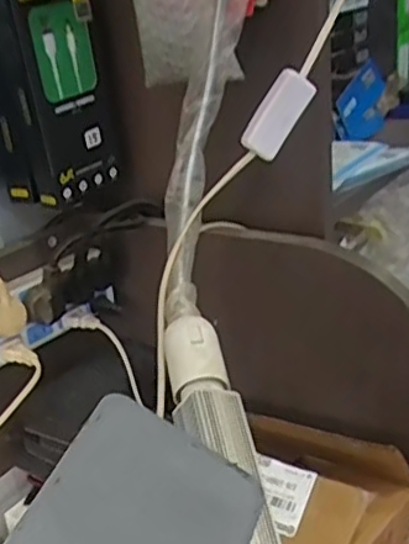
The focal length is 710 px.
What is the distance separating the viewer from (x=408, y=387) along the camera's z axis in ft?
2.108

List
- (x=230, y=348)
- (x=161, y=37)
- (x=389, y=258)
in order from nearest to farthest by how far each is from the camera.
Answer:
1. (x=161, y=37)
2. (x=230, y=348)
3. (x=389, y=258)

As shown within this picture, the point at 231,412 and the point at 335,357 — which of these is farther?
the point at 335,357

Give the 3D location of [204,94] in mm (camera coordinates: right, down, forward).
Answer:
(0, -130, 539)

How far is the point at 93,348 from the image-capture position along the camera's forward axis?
77.3cm

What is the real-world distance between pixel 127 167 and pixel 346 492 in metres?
0.387

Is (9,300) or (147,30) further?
(9,300)

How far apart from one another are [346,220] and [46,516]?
84.6 cm

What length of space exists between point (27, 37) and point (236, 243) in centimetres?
25.3

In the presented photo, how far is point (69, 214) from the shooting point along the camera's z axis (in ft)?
2.576

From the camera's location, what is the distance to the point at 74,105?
676 millimetres

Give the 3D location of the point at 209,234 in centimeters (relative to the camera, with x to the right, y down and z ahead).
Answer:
(0.5, -3.4, 68.7)

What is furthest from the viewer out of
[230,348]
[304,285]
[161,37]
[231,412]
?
[230,348]

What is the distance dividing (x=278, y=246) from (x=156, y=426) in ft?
1.285

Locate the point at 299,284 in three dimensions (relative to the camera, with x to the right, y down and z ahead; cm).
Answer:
(8.6, 1.2, 64.9)

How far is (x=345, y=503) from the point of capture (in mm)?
586

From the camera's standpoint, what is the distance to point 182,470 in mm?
262

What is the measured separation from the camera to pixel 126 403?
0.271 meters

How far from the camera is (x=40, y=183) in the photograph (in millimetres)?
685

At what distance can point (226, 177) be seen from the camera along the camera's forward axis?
21.11 inches

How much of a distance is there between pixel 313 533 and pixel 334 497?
35 millimetres

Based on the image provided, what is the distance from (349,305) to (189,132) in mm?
210

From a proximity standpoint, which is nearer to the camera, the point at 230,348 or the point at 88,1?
the point at 88,1
